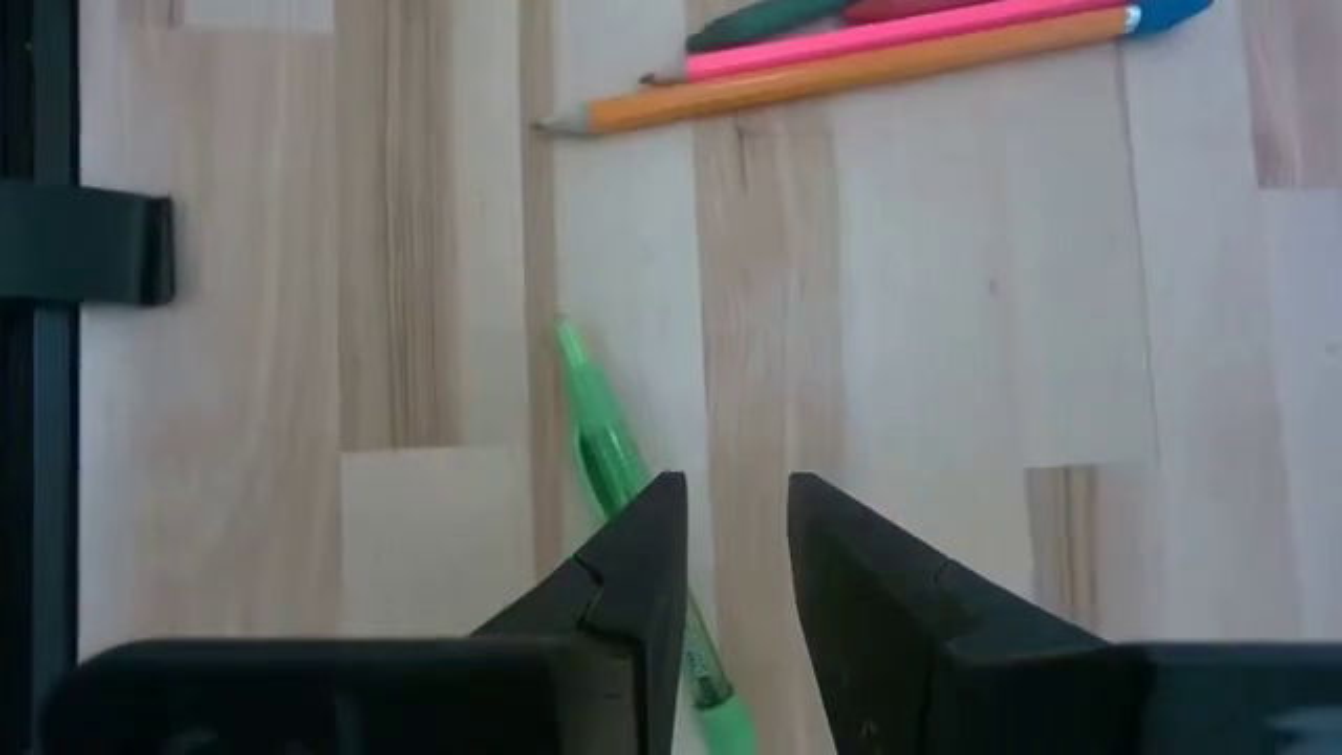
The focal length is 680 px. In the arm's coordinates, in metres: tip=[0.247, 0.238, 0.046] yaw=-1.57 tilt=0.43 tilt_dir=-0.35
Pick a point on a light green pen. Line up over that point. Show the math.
Light green pen: at (598, 430)
Going straight down, the gripper lands at: (676, 467)
Error right in the picture: about -0.020 m
Error up in the picture: about 0.009 m
Picture right, in the arm's axes = (cos(yaw), sin(yaw)) = (cos(-1.57), sin(-1.57)) = (0.001, -1.000)
Picture up, in the arm's axes = (-sin(yaw), cos(yaw)) = (1.000, 0.001)
Move = error right * picture right + error up * picture up = -0.020 * (0.001, -1.000) + 0.009 * (1.000, 0.001) = (0.009, 0.020) m
New position = tip + move = (0.247, 0.238) + (0.009, 0.020) = (0.256, 0.258) m
Length of the move = sqrt(0.009^2 + 0.020^2) = 0.022 m
Lined up already (within 0.02 m)? 0.022 >= 0.02, so no
